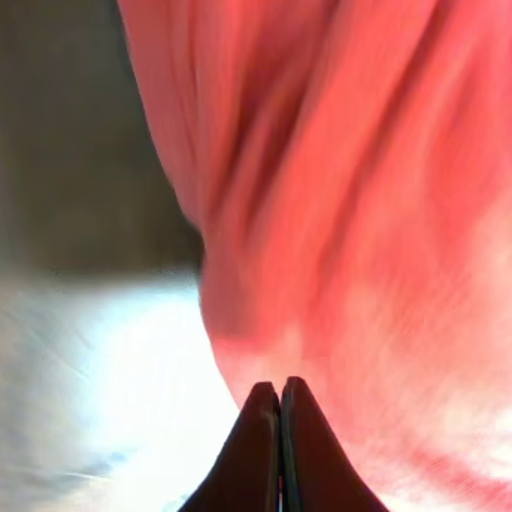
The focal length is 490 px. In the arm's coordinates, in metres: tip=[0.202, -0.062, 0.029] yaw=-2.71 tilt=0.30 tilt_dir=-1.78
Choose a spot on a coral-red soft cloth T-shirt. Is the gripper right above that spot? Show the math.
Coral-red soft cloth T-shirt: pixel (457, 145)
Going straight down, the gripper lands at: (249, 340)
Error right in the image ≈ 0.061 m
Error up in the image ≈ 0.053 m
Image right, in the arm's axes = (cos(yaw), sin(yaw)) = (cos(-2.71), sin(-2.71)) = (-0.908, -0.418)
Image up, in the arm's axes = (-sin(yaw), cos(yaw)) = (0.418, -0.908)
Move = error right · image right + error up · image up = 0.061 · (-0.908, -0.418) + 0.053 · (0.418, -0.908) = (-0.033, -0.074) m
New position = tip + move = (0.202, -0.062) + (-0.033, -0.074) = (0.169, -0.136) m
Distance to move = √((-0.033)² + (-0.074)²) = 0.081 m
Lined up (within 0.02 m)? 0.081 ≥ 0.02, so no
